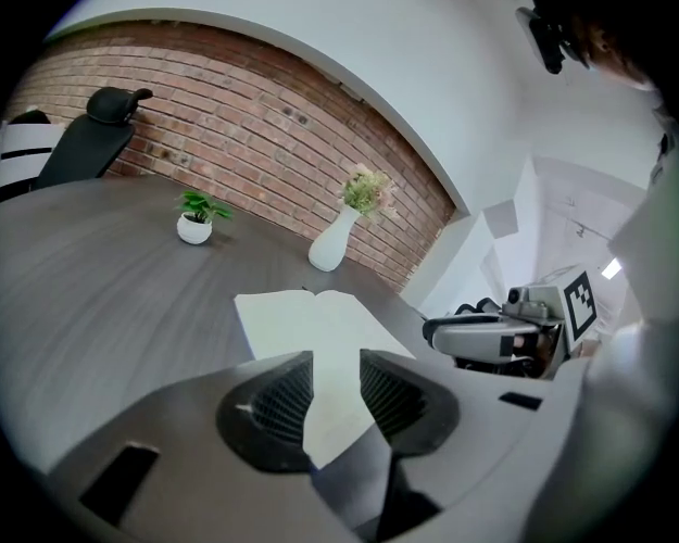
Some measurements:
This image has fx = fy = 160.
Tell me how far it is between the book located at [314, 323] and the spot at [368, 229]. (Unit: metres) Approx. 0.71 metres
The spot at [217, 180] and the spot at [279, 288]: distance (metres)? Approx. 0.60 metres
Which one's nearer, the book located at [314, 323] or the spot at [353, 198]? The book located at [314, 323]
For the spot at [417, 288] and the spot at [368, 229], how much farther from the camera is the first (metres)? Approx. 0.23 metres
